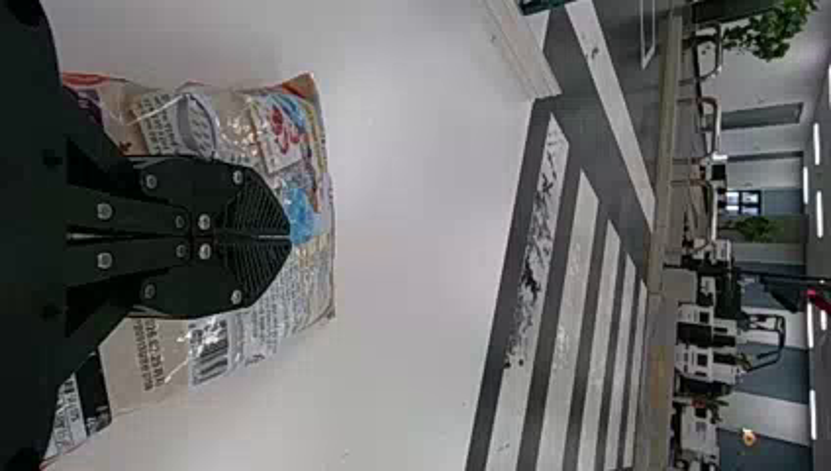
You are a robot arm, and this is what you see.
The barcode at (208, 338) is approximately 1.5 centimeters in width.
